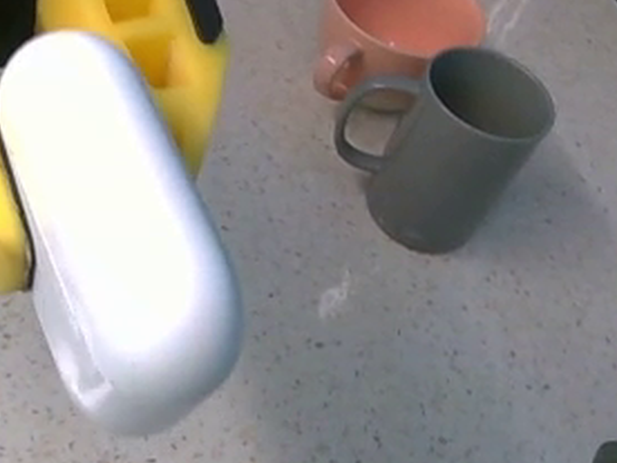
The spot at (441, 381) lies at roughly 53.7 centimetres from the camera.
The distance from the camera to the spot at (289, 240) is 56.7 centimetres.
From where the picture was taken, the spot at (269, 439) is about 47.9 centimetres away.
